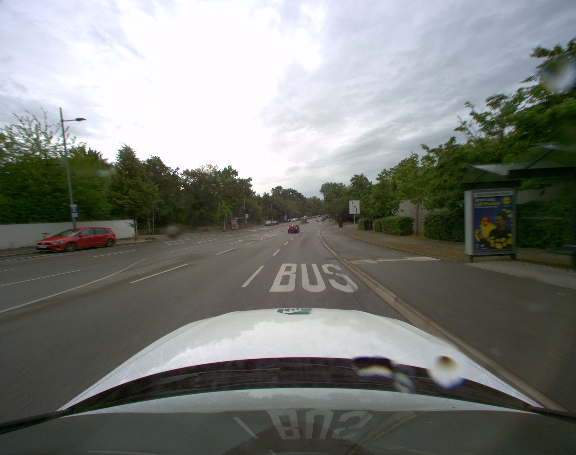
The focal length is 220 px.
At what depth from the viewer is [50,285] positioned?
596 cm

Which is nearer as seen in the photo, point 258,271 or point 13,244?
point 258,271

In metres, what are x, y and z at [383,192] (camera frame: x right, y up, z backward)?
(10.86, 3.98, -25.75)

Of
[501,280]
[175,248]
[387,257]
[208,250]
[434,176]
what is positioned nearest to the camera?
[501,280]

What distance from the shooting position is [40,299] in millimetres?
4703

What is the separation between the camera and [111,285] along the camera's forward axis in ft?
19.1

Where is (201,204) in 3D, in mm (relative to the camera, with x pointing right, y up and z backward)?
(-21660, 5016, -51274)

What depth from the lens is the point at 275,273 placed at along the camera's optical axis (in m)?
7.14

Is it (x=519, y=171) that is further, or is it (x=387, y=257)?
(x=387, y=257)

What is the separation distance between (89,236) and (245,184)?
44.8m

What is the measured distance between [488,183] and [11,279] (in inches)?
610

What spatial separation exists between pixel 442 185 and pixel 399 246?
3925mm

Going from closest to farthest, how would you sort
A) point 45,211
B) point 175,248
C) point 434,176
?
point 434,176 → point 175,248 → point 45,211

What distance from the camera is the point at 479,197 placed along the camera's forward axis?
6716 mm

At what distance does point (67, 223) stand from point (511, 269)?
29.9 metres

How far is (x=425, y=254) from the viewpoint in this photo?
894cm

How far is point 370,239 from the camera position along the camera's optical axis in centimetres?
1886

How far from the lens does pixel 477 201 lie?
22.0 feet

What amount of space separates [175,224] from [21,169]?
28255mm

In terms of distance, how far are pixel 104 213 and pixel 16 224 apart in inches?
203

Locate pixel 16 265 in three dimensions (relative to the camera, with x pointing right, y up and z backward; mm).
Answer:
(-12348, -1738, -9653)

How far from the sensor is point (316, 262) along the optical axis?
30.8ft

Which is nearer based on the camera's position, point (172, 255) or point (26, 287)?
point (26, 287)
